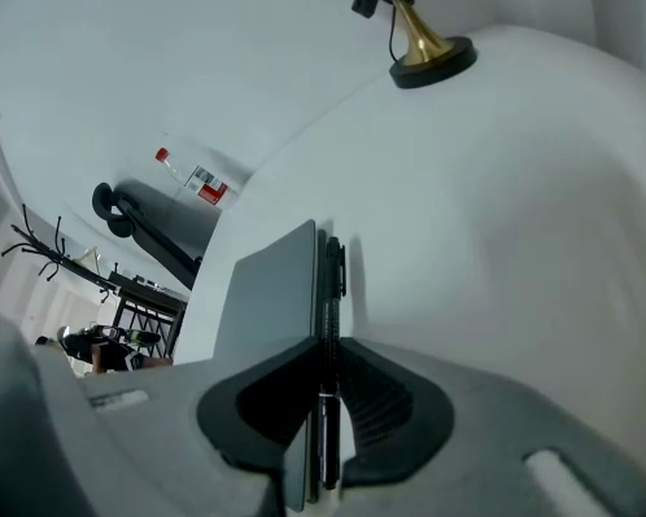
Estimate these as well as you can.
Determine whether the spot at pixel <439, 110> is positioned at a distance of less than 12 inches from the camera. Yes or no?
Yes
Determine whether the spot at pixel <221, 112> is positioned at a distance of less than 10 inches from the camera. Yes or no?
No
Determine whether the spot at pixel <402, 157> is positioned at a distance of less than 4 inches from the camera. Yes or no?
No
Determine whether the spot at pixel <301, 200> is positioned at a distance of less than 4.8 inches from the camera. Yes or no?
No
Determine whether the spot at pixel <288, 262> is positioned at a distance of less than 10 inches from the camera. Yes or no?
Yes
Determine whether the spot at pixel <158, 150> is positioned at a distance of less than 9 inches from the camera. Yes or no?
No
